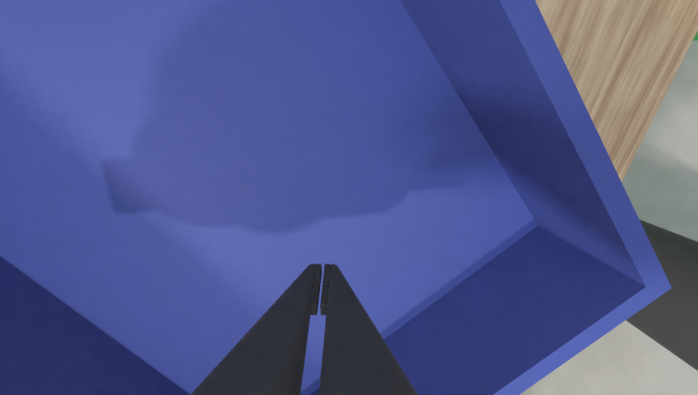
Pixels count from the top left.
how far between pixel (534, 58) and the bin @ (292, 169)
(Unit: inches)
Around 3.8in

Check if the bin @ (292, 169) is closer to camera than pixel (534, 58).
Nope

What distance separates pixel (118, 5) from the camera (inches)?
Around 4.8in

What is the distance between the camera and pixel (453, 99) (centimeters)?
Around 15.0cm

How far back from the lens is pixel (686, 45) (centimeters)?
Around 16.1cm

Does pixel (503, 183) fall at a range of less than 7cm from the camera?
Nope

